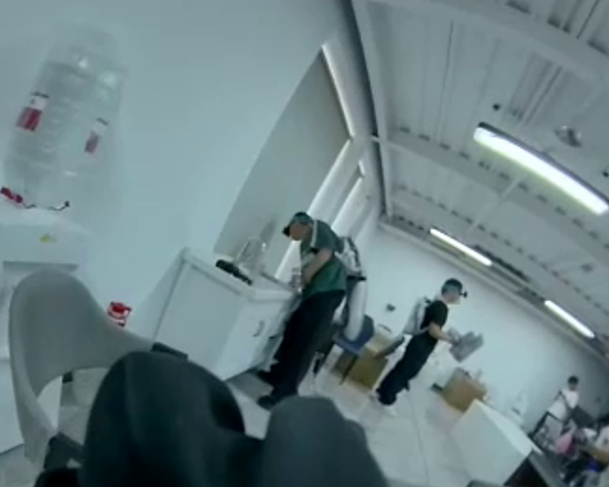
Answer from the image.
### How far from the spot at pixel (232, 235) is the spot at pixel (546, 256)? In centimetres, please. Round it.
473 cm

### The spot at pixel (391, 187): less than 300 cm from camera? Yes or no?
No

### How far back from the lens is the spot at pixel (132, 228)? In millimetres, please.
1251 mm

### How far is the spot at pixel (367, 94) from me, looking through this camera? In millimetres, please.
3025 mm

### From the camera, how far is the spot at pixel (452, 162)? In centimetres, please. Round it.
324 cm

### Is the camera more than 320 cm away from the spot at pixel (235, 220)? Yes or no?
No

